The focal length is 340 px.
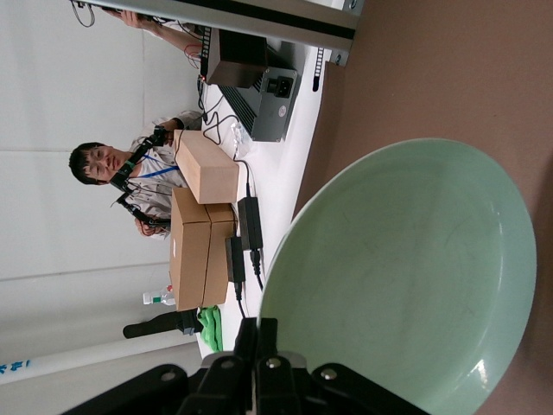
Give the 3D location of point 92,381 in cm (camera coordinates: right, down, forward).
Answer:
(-122.6, 111.6, 217.3)

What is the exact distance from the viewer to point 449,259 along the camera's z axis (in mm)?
188

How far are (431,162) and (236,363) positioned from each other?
0.13 metres

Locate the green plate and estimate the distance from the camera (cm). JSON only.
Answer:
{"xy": [405, 276], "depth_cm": 18.4}

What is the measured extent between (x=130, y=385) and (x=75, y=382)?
2.62 m

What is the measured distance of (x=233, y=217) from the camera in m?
0.81

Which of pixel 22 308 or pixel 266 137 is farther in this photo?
pixel 22 308

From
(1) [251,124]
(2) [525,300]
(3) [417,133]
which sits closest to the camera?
(2) [525,300]

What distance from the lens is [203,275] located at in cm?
85.6

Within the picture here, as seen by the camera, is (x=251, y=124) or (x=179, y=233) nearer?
(x=251, y=124)

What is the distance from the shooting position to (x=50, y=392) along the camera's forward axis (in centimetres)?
206.6

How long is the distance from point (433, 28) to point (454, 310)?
0.23m

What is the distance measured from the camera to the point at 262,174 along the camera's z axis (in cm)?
65.9

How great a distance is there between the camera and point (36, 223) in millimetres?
1950

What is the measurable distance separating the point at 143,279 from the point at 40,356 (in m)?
0.90

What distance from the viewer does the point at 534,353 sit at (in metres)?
0.22

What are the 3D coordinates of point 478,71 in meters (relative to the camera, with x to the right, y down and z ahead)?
(0.149, -0.104, 0.248)

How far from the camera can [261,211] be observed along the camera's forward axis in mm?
674
